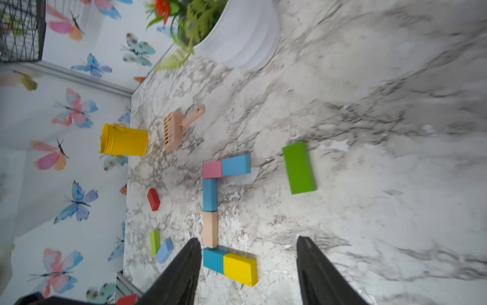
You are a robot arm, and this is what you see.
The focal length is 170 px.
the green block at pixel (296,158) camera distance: 22.1 cm.
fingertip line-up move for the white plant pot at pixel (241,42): Left 0.7 cm and up 10.6 cm.
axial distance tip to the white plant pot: 19.3 cm.
